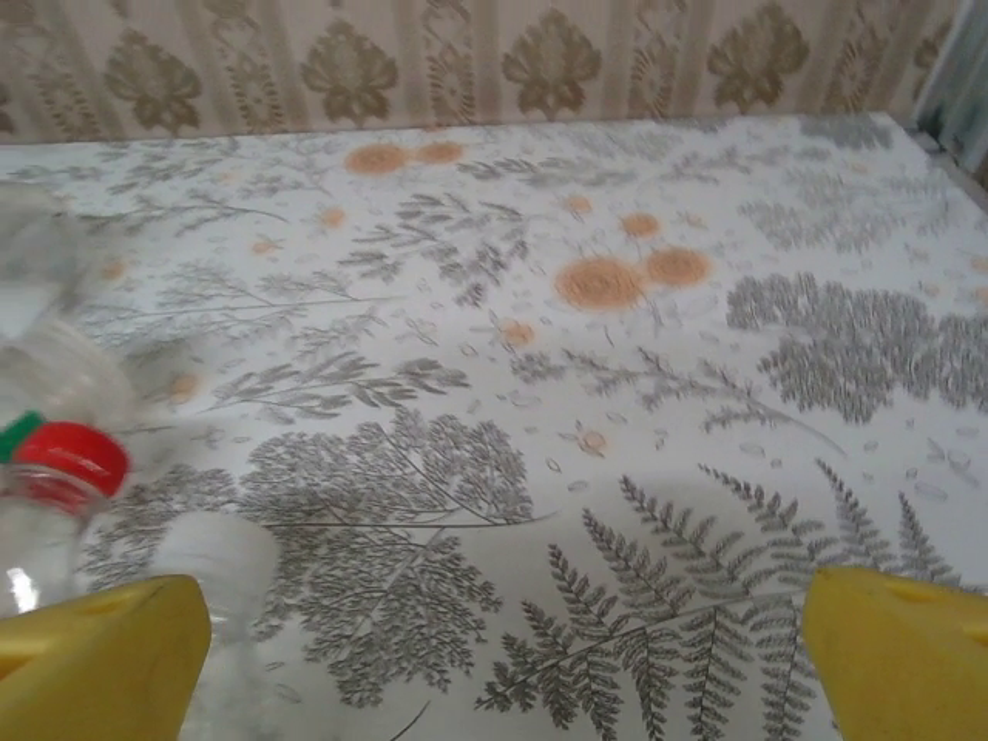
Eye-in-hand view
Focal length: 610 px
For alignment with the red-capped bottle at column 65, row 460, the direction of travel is left.
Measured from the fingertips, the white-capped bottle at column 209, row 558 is 106mm away.
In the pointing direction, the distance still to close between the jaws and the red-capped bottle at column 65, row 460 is 84mm.
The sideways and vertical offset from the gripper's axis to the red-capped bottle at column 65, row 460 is 132mm left and 30mm down.
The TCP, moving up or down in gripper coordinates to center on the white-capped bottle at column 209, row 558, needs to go 43mm down.
